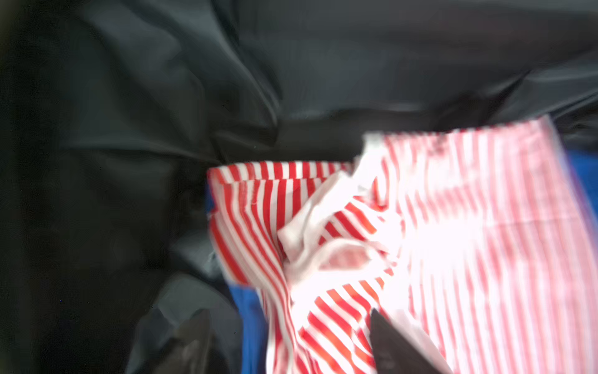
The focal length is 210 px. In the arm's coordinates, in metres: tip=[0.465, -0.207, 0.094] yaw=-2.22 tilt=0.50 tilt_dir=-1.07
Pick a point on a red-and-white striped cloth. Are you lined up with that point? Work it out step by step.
Red-and-white striped cloth: pixel (495, 239)
Spot straight below the gripper: (281, 302)
Error right in the picture: about 0.147 m
Error up in the picture: about 0.024 m
Picture right, in the arm's axes = (cos(yaw), sin(yaw)) = (cos(-2.22), sin(-2.22)) = (-0.605, -0.797)
Picture up, in the arm's axes = (-sin(yaw), cos(yaw)) = (0.797, -0.605)
Move = error right * picture right + error up * picture up = 0.147 * (-0.605, -0.797) + 0.024 * (0.797, -0.605) = (-0.070, -0.132) m
Goal = tip + move = (0.465, -0.207) + (-0.070, -0.132) = (0.395, -0.339) m
Distance to move = sqrt((-0.070)^2 + (-0.132)^2) = 0.149 m
Lined up (within 0.02 m)? 0.149 >= 0.02, so no
